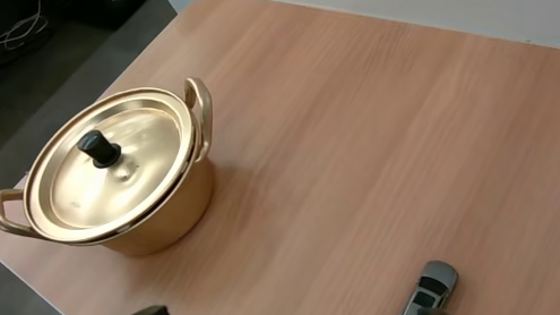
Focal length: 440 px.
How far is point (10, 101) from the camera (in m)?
2.105
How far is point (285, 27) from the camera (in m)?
0.551
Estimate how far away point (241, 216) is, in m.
0.418
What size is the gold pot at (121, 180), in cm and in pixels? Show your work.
Real size: about 16.9 cm
Edges: (32, 166), (210, 166)
Size in pixels = 210 - 32 = 178 px
